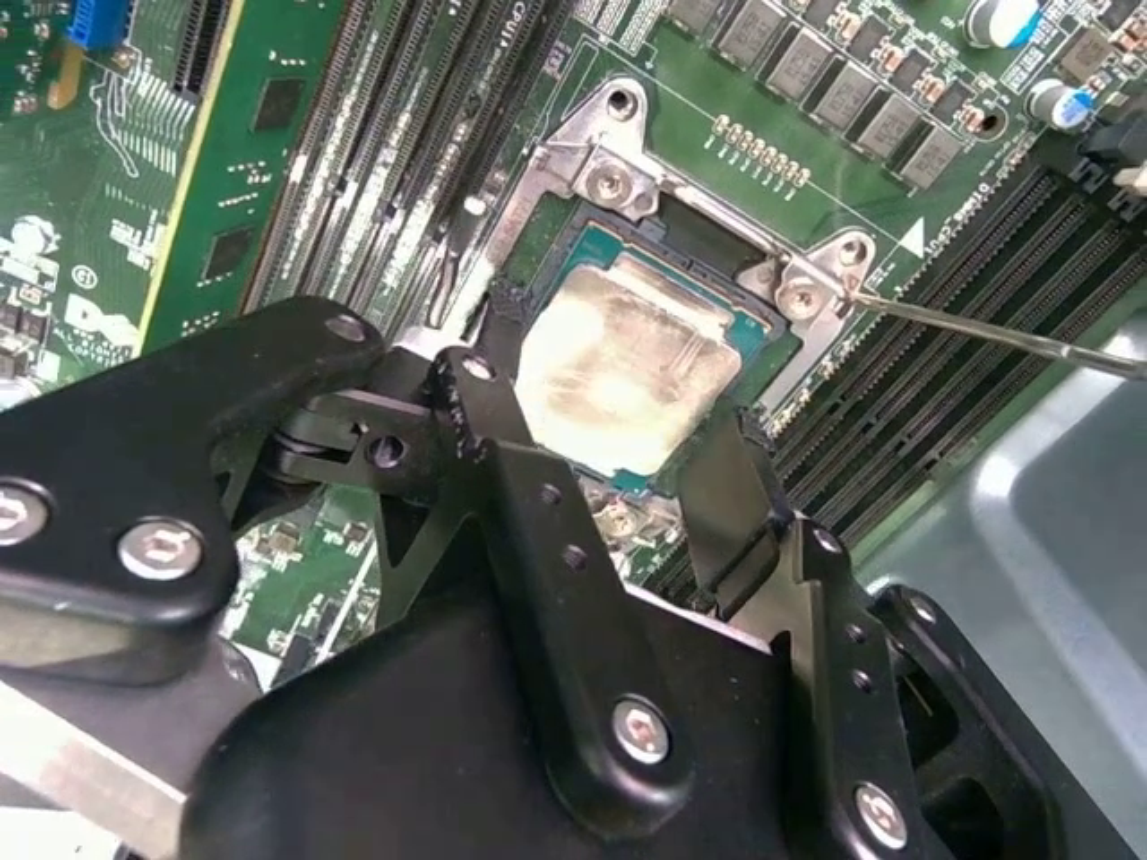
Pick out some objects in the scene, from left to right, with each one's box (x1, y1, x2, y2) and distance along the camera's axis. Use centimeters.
green computer motherboard: [0, 0, 1147, 675], 13.4 cm
metal CPU socket bracket: [455, 77, 876, 408], 13.3 cm
silver capacitor: [1027, 79, 1095, 133], 12.4 cm

